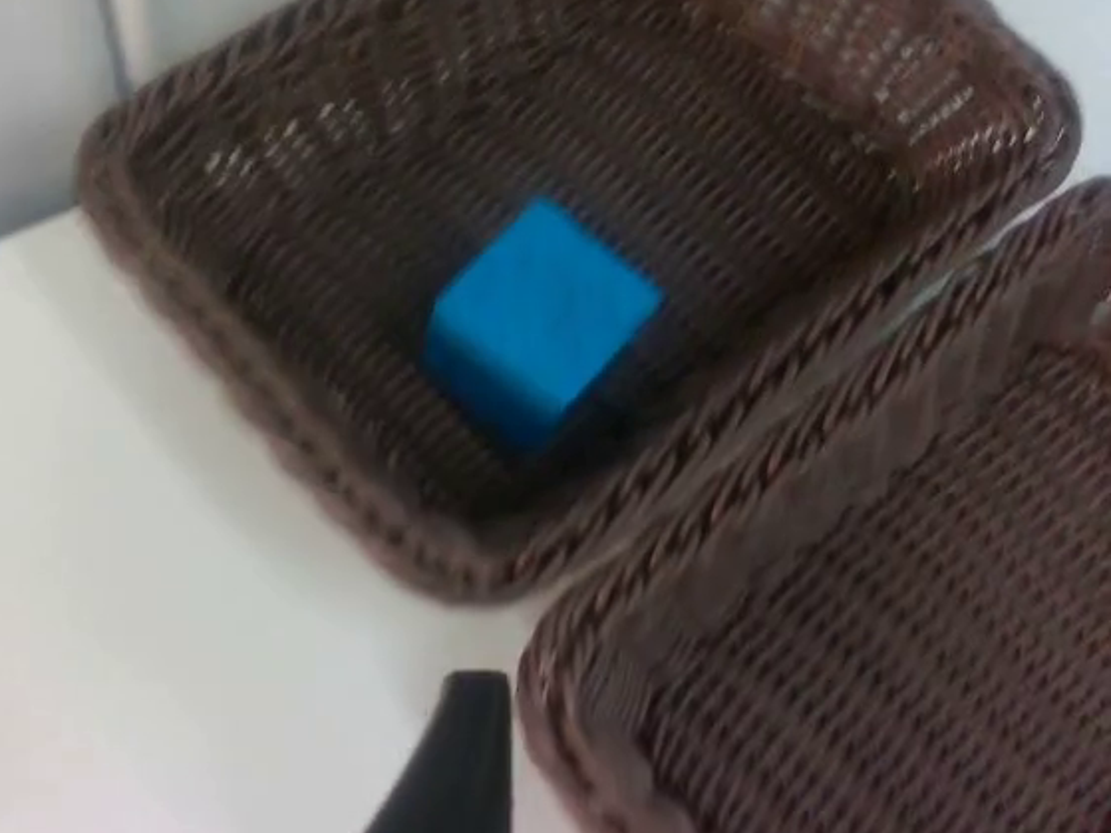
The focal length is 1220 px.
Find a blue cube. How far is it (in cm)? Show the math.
Pixel: (547, 307)
Opposite edges: (463, 406), (599, 240)
Size in the image = √((599 - 463)² + (406 - 240)²) = 215 px
True size ≈ 6.7 cm
Depth = focal length · true size / size in the image = 1220 · 6.7 / 215 = 38.0 cm
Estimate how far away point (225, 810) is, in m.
0.355
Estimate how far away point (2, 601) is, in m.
0.371
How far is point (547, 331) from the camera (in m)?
0.353
